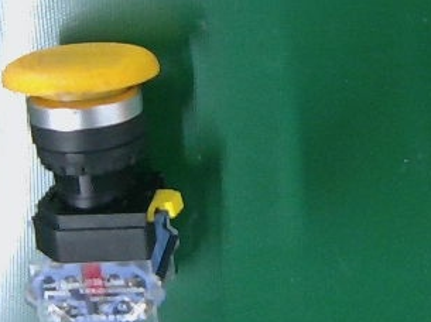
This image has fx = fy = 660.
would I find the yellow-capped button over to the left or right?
left
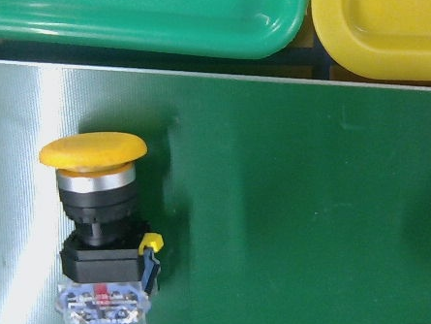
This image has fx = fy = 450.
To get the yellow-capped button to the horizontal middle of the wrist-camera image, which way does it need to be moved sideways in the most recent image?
right
